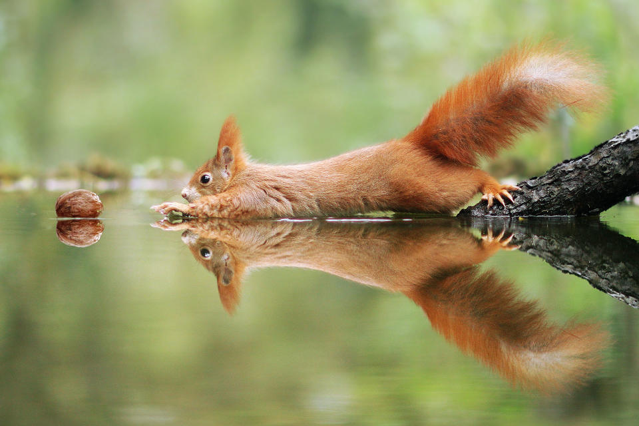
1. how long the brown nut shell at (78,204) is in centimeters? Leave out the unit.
3.9
